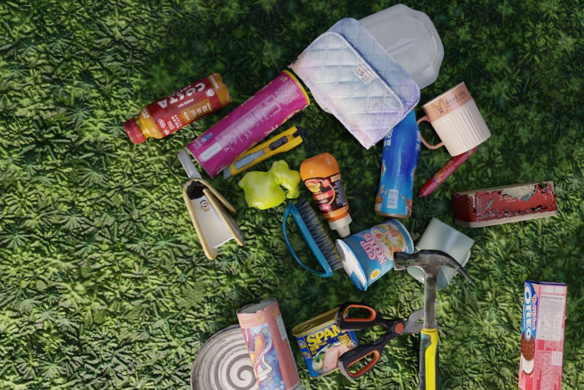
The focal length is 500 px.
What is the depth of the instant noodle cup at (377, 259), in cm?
85.6
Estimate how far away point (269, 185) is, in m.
0.84
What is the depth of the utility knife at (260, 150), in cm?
86.4
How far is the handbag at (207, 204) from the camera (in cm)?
77.5
